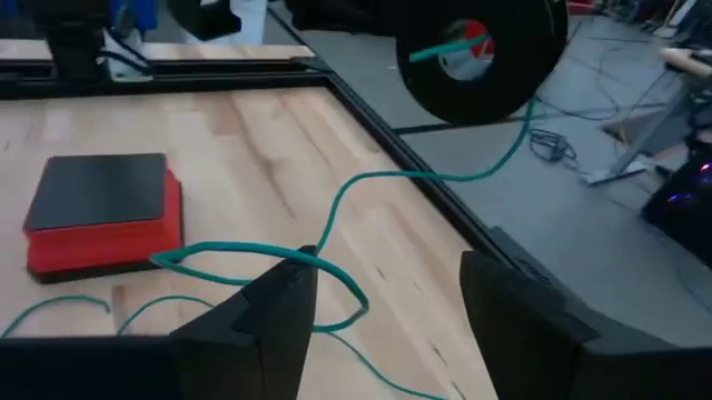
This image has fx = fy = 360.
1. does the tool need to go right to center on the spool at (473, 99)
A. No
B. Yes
B. Yes
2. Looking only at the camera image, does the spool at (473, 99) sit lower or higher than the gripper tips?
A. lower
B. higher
B. higher
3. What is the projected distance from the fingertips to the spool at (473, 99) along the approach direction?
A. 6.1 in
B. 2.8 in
B. 2.8 in
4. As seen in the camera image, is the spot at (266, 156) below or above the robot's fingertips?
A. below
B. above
B. above
